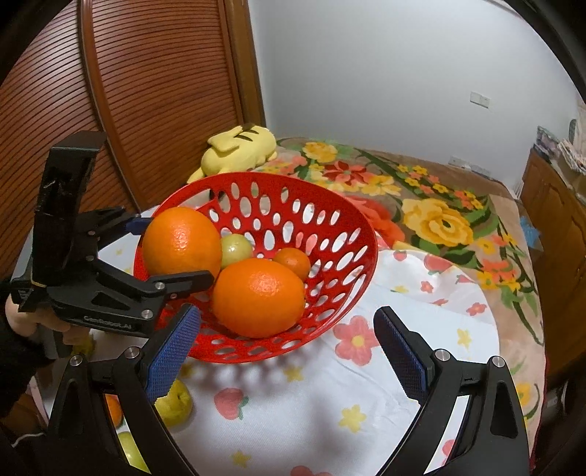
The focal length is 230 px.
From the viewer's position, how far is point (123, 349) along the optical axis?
0.700ft

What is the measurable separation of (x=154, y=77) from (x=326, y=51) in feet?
4.770

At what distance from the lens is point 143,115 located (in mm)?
626

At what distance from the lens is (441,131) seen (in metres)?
1.342

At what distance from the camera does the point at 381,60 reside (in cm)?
119.3

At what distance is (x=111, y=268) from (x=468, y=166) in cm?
217.9

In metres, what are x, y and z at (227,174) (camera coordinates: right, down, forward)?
(-0.079, -0.091, 0.285)

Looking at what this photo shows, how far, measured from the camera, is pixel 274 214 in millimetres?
302

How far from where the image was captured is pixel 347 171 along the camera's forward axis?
3.297 ft

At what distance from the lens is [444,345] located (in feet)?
0.607

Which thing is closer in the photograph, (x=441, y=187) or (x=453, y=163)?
(x=441, y=187)

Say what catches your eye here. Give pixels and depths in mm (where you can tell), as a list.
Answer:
- small orange (112, 407)
- yellow-green fruit (236, 249): 266 mm
- flowered white cloth (420, 329)
- small mandarin (293, 261): 250 mm
- red perforated basket (340, 227): 239 mm

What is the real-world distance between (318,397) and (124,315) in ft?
0.584

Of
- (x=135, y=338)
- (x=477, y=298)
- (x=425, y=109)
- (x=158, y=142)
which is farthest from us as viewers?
(x=425, y=109)

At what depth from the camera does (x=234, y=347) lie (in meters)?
0.174

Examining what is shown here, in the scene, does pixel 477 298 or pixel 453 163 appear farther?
pixel 453 163

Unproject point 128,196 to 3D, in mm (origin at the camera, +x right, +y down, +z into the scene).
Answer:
(-638, -186, 734)

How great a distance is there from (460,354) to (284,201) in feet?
1.005
